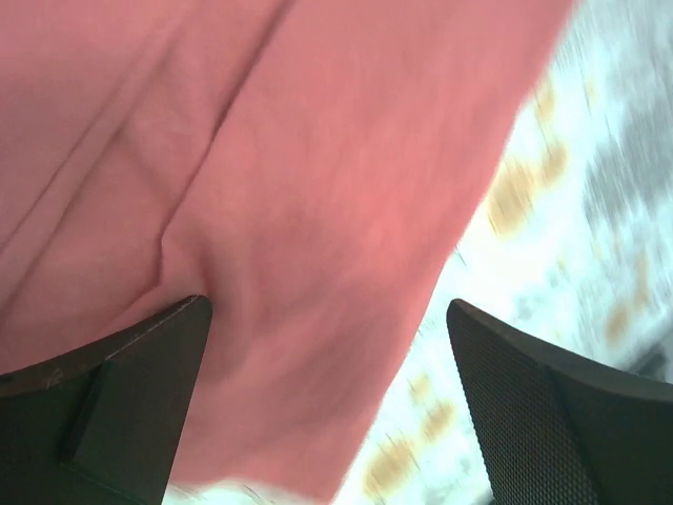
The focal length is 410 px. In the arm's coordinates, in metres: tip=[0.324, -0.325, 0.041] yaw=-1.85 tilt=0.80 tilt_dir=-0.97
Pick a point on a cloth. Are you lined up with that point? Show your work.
Cloth: pixel (284, 160)
Going straight down, the gripper lands at: (293, 286)
Error right in the image ≈ -0.002 m
Error up in the image ≈ 0.050 m
Image right, in the arm's axes = (cos(yaw), sin(yaw)) = (cos(-1.85), sin(-1.85)) = (-0.276, -0.961)
Image up, in the arm's axes = (-sin(yaw), cos(yaw)) = (0.961, -0.276)
Move = error right × image right + error up × image up = -0.002 × (-0.276, -0.961) + 0.050 × (0.961, -0.276) = (0.049, -0.012) m
Goal = tip + move = (0.324, -0.325) + (0.049, -0.012) = (0.373, -0.337) m
Distance to move = √(0.049² + (-0.012)²) = 0.050 m
Lined up (within 0.02 m)? 0.050 ≥ 0.02, so no
